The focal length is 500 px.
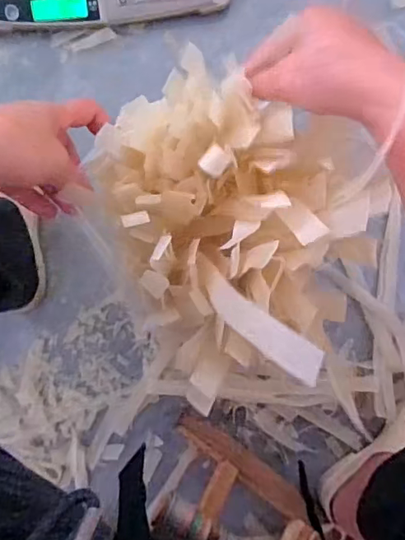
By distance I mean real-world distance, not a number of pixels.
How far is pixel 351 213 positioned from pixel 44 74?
21.07 inches

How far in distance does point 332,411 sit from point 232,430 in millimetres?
129

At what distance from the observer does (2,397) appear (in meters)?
0.68

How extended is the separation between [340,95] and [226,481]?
519 millimetres

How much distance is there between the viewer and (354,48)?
279 millimetres

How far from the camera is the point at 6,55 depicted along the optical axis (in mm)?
636

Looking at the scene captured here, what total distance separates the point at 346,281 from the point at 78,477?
16.82 inches

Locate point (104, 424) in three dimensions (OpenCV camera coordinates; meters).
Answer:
(-0.129, 0.192, 0.688)

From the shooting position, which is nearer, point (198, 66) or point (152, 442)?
point (198, 66)

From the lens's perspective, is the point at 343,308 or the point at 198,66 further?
the point at 343,308

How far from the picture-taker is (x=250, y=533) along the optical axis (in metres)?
0.70

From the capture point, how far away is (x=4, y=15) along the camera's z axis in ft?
1.96

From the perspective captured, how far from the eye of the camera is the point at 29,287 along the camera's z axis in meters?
0.62

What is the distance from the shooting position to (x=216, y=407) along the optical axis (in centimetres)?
69.7

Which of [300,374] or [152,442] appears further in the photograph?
[152,442]

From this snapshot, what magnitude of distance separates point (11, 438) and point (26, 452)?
27 millimetres

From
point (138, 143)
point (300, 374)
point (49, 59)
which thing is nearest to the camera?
point (300, 374)

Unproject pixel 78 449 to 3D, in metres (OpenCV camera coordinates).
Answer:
(-0.161, 0.222, 0.687)

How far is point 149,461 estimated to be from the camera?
690 mm

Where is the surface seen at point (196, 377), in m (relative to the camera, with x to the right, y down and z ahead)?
(-0.005, 0.065, 0.336)

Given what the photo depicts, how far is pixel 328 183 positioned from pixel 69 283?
1.425 feet

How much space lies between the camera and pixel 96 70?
2.170ft

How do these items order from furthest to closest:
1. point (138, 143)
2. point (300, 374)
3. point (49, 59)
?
1. point (49, 59)
2. point (138, 143)
3. point (300, 374)
